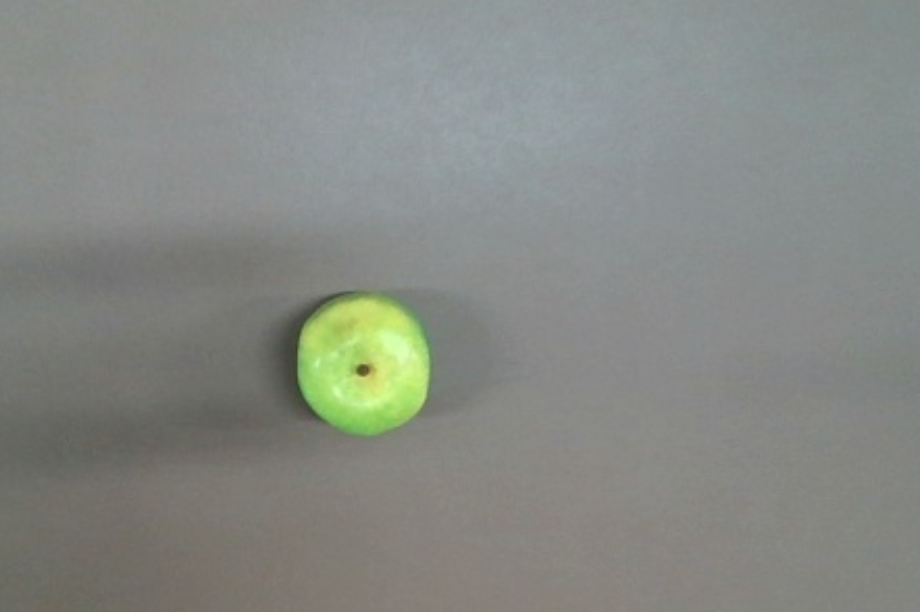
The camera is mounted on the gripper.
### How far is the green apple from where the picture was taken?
Around 431 mm.

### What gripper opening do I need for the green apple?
Somewhere near 71 mm.

